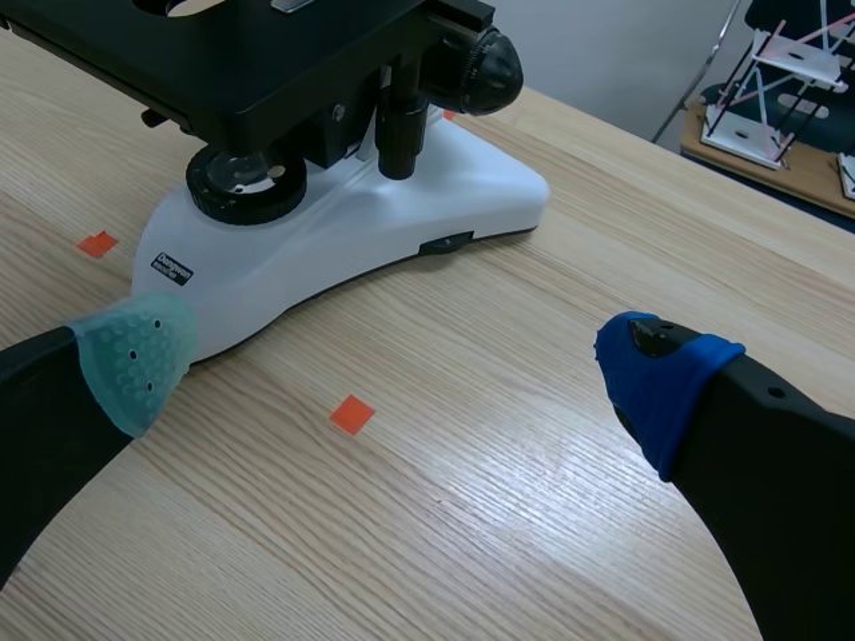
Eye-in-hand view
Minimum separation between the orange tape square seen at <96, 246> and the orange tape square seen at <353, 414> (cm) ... 19.6
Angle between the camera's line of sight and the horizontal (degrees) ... 55
